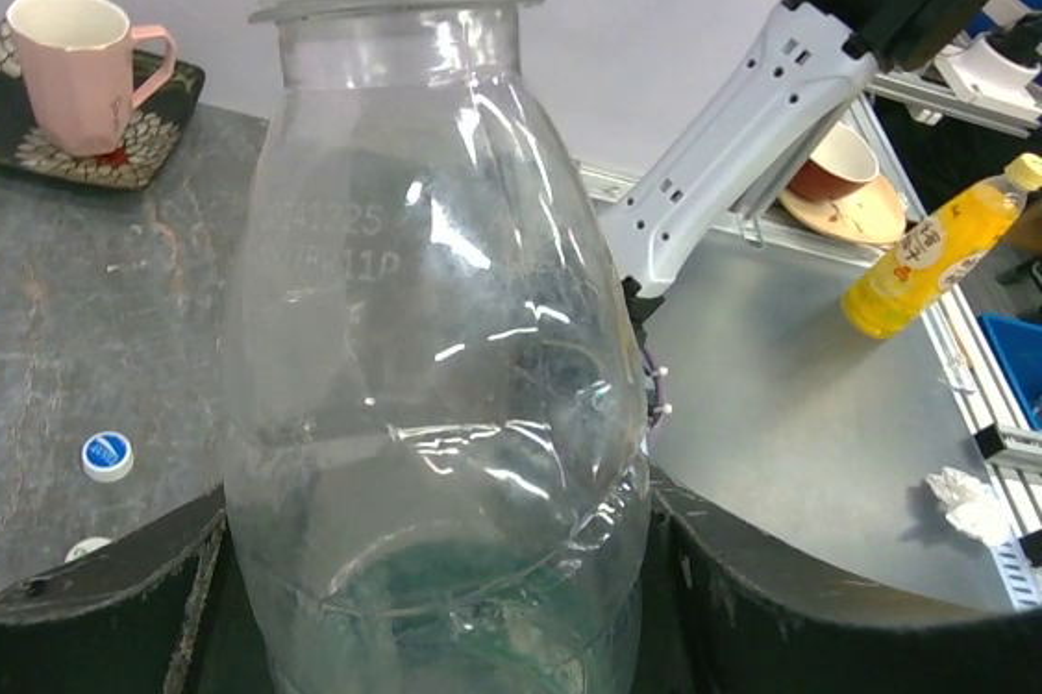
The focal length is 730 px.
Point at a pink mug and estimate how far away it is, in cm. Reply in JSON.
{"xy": [76, 65], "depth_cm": 53.9}
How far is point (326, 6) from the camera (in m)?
0.072
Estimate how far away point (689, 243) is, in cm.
47.9
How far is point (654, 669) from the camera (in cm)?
9.9
